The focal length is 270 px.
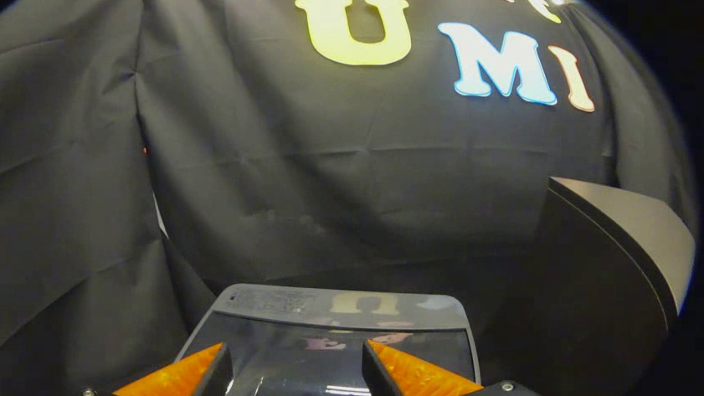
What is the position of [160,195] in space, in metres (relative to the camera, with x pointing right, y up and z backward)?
(-0.516, 0.025, -0.619)

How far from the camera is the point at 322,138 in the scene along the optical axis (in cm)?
70.2

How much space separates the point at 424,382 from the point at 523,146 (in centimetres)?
86.5

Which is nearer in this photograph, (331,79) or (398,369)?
(398,369)

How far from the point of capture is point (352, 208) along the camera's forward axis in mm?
761

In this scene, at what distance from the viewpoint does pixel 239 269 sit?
73.8 cm

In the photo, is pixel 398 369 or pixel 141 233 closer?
pixel 398 369

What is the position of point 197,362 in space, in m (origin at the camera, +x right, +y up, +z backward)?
(-0.076, -0.094, -0.098)

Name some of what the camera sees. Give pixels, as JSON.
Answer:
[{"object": "washing machine", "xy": [335, 391]}]

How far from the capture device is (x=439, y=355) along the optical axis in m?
0.273

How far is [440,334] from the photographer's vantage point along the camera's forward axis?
0.983 feet

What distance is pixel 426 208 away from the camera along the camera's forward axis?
780 mm

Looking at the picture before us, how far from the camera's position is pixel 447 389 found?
0.083m

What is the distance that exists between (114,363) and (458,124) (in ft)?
4.012

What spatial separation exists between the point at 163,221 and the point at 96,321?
38.6cm

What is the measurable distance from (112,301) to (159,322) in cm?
16.3

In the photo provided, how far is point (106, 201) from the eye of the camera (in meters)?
0.459
